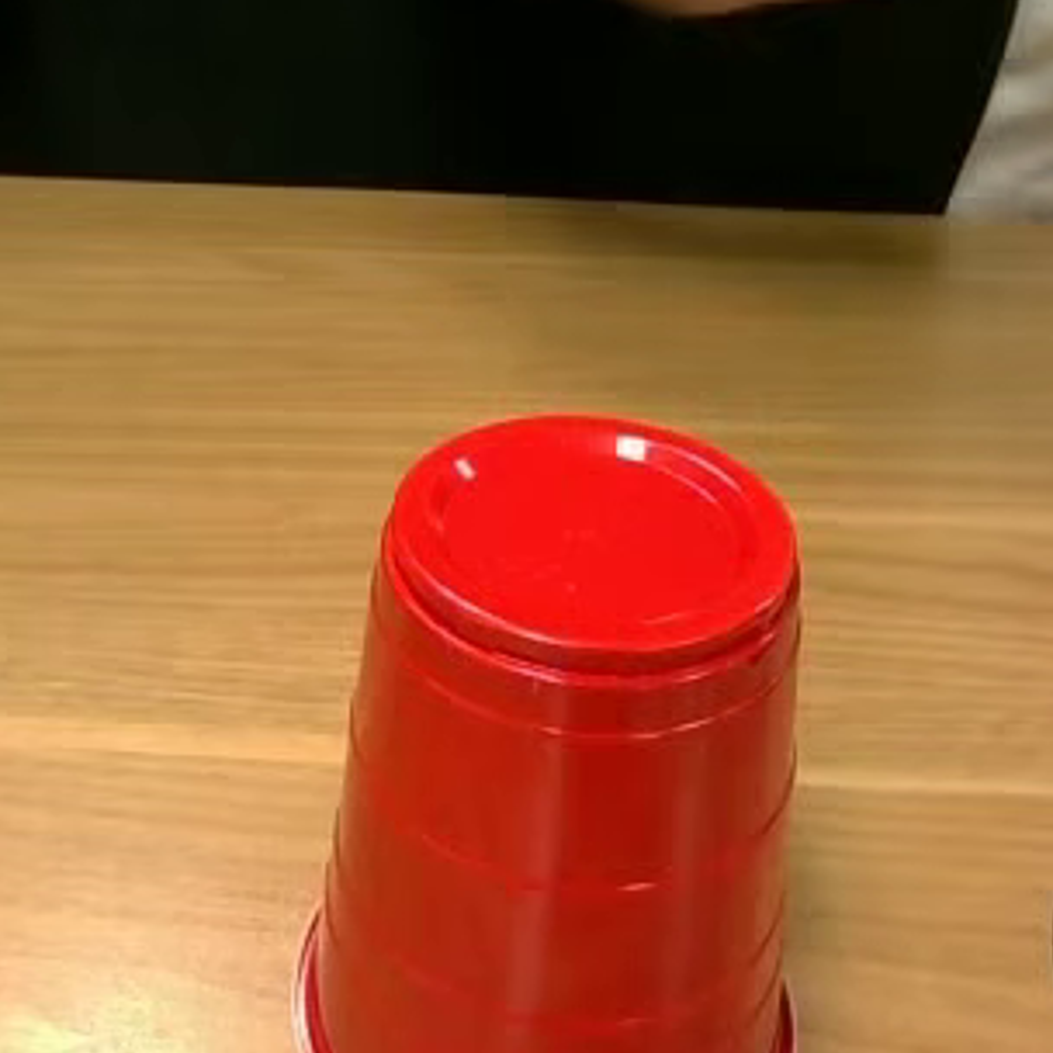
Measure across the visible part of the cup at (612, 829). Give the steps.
Real size: about 7.0 cm
Edges: (339, 827), (785, 831)
Apparent size = sqrt((785 - 339)^2 + (831 - 827)^2) = 446 px
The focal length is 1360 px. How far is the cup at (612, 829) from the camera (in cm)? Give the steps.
Distance from the camera = focal length * real size / apparent size = 1360 * 7.0 / 446 = 21.3 cm
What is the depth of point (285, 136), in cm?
65.6
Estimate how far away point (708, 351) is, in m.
0.493
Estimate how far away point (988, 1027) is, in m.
0.257
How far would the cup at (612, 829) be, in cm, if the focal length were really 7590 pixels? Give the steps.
Distance from the camera = focal length * real size / apparent size = 7590 * 7.0 / 446 = 119.1 cm
